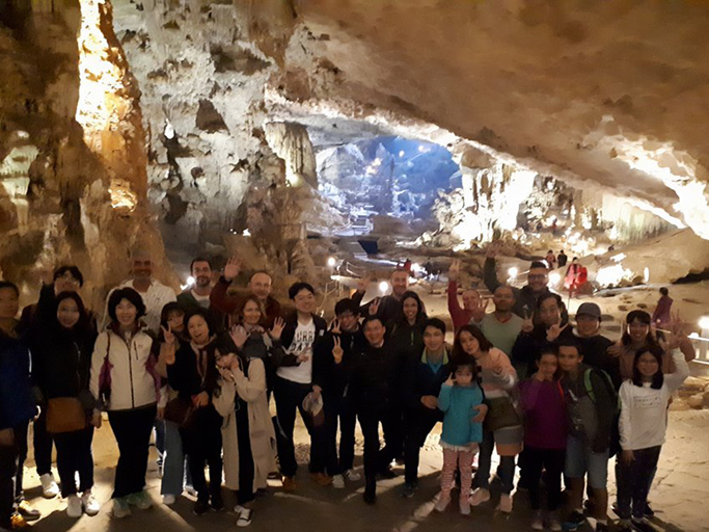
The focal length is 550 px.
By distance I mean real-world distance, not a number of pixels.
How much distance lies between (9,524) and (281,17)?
34.7 ft

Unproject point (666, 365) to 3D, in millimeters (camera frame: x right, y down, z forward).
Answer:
(2297, 729, 4048)

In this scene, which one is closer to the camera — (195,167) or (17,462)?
(17,462)

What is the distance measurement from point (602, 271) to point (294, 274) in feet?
34.5

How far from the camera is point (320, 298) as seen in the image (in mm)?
15388

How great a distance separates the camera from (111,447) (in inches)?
243

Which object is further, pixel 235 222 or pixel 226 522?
pixel 235 222

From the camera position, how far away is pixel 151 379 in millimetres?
3885

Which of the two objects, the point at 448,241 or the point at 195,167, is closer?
the point at 195,167

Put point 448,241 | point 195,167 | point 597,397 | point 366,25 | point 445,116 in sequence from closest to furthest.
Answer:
point 597,397 → point 366,25 → point 445,116 → point 195,167 → point 448,241

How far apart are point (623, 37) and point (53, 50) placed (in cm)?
765

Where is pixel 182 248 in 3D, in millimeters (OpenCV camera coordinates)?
(-5534, -550, 17479)

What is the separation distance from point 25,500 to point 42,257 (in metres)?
4.18

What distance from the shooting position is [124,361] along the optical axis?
3.78 m

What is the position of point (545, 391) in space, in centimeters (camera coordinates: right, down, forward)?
(136, 89, 392)

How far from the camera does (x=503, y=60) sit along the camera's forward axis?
9400 millimetres

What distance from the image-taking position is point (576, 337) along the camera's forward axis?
4178 millimetres

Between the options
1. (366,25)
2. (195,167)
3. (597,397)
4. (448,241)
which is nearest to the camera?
(597,397)

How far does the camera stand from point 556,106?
10329 millimetres

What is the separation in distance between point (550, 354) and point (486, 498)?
4.30ft

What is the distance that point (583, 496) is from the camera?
442 cm

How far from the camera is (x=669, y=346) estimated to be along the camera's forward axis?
416 centimetres

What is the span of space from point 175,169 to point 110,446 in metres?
12.9
